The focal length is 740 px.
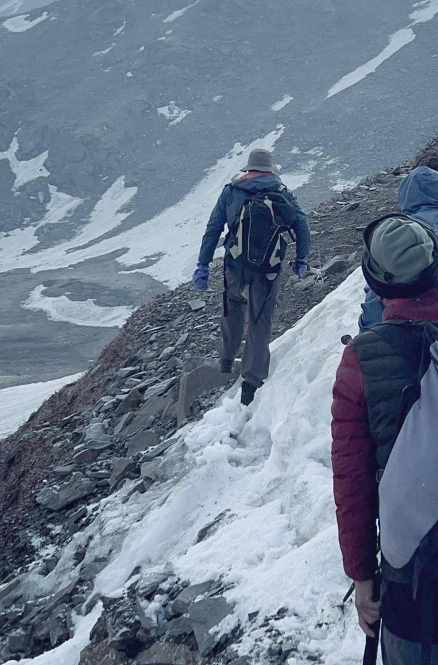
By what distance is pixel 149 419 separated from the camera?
9296mm

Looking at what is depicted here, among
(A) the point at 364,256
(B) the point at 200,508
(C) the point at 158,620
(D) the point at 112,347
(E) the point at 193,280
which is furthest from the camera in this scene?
(D) the point at 112,347

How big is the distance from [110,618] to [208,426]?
2.59 meters

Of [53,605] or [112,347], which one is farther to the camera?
[112,347]

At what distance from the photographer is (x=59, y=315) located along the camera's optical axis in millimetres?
50489

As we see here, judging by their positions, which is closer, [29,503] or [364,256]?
[364,256]

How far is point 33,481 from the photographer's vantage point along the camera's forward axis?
967 centimetres

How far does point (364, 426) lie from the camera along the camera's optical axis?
2.75 m

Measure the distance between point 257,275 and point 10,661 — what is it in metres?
4.25

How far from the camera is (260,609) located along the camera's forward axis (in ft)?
16.0

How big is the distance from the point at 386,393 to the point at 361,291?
5798mm

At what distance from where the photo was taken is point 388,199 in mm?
14135

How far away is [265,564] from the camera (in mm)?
5372

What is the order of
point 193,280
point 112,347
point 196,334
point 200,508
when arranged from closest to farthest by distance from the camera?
point 200,508 < point 193,280 < point 196,334 < point 112,347

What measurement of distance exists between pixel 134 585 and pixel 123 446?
11.1 feet

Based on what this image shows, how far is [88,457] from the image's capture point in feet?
30.6

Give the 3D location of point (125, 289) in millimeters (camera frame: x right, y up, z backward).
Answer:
(-6749, 3162, -53572)

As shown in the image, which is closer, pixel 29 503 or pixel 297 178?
pixel 29 503

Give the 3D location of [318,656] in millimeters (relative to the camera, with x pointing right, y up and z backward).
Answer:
(574, -1853, -4310)

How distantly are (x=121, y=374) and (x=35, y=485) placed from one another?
2.45m

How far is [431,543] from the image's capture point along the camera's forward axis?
2.61 metres

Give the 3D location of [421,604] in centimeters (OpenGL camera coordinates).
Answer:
(73, -98, -268)

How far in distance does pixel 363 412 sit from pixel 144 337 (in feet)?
32.4
